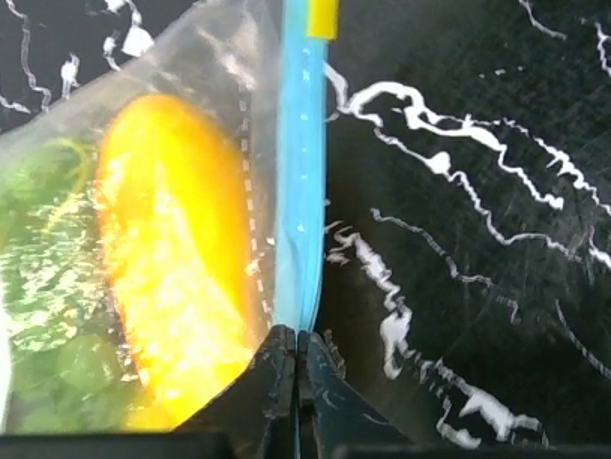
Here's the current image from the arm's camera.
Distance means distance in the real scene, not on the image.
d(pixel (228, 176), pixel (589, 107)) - 110 mm
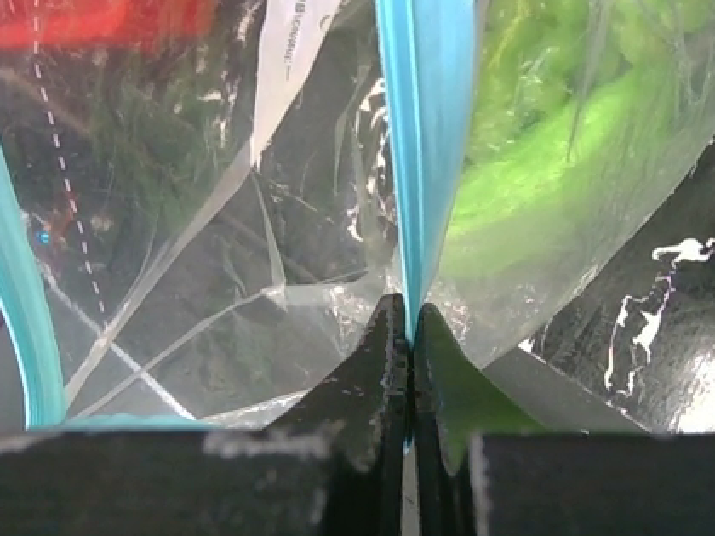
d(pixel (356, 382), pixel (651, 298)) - 225 mm
